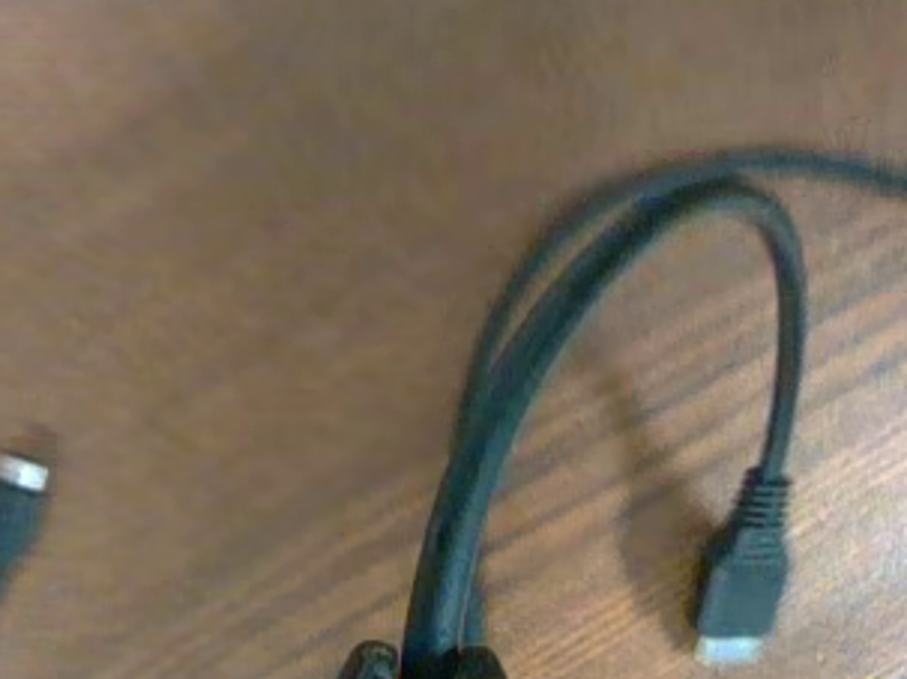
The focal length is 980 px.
**Question:** Determine whether the small plug at (743, 590) is narrower than 0.9cm. (yes/no)
**Answer:** no

**Question:** please estimate depth for the small plug at (743, 590)
Measure in centimeters. A rough figure will do. Digits only.
**Answer:** 24

**Question:** real length of the small plug at (743, 590)? Measure in centimeters. A rough figure will do. Digits only.
**Answer:** 5

